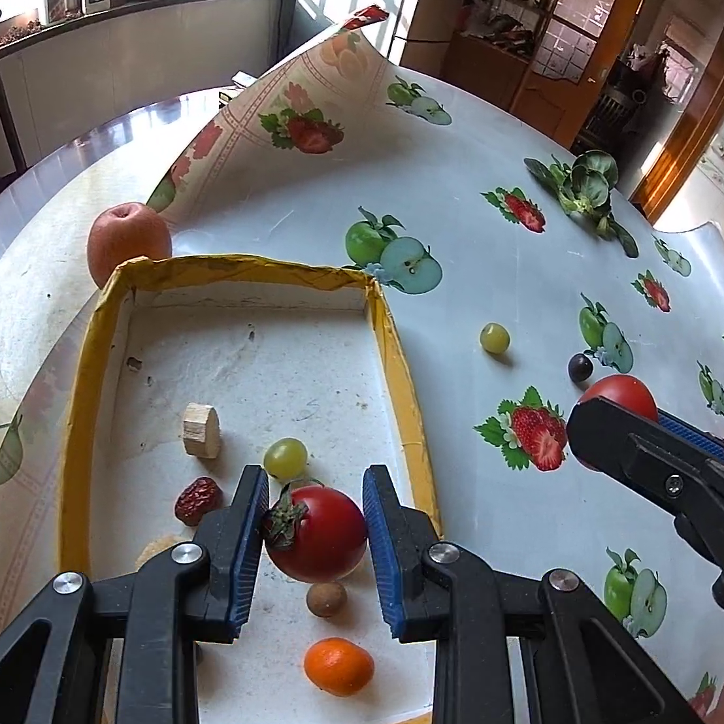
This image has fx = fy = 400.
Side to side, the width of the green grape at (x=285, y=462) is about 0.024 meters.
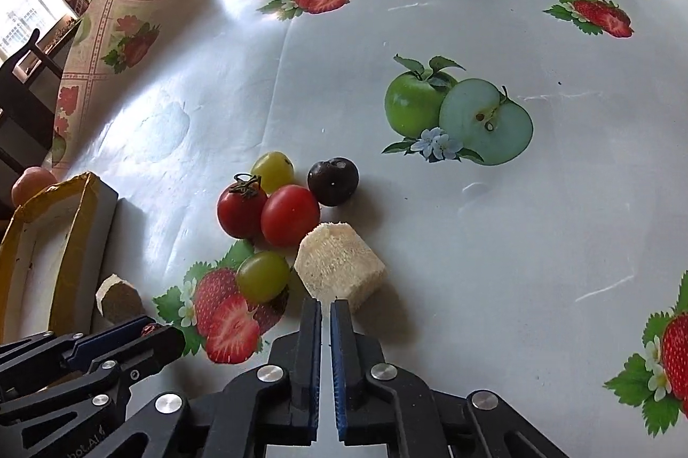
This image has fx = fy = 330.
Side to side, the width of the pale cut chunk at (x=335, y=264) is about 0.033 meters.
